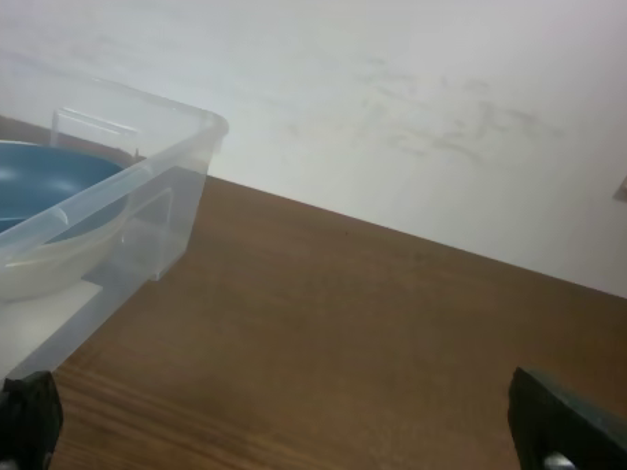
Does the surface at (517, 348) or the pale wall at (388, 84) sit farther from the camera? the pale wall at (388, 84)
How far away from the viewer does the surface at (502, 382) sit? 40.5 cm
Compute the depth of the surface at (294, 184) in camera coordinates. 63.7 cm
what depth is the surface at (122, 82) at 59.8 cm
